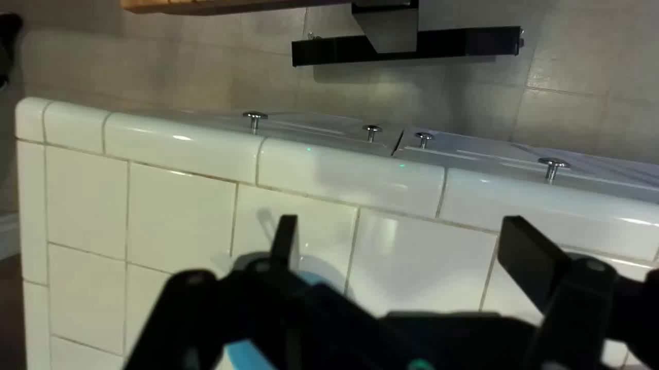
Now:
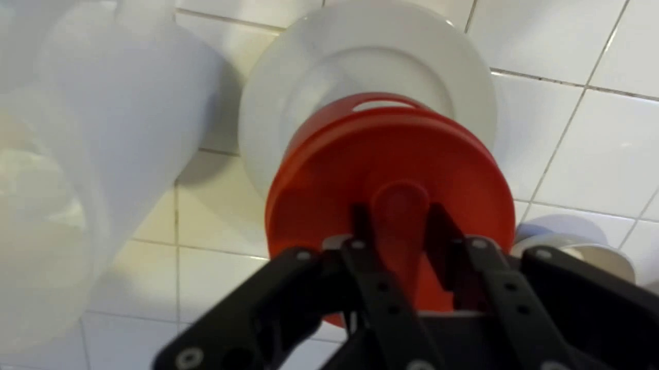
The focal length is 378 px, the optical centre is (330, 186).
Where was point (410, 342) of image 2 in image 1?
on the gripper
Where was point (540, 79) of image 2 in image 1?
out of view
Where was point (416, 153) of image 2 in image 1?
out of view
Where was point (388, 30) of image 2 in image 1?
out of view
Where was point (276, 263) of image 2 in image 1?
on the gripper
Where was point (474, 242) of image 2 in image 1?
on the gripper
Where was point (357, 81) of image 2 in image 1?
out of view
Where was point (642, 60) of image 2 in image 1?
out of view
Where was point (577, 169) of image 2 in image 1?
out of view
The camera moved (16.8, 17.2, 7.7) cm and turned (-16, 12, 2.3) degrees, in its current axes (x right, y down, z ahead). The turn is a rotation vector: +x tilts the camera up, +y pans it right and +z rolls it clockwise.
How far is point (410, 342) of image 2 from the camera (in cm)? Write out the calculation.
In image 1: it moves with the camera, so can't triangulate
Depth ≈ 7.6 cm
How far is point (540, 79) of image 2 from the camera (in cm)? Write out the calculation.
In image 1: out of view, so can't triangulate
Depth ≈ 30.7 cm
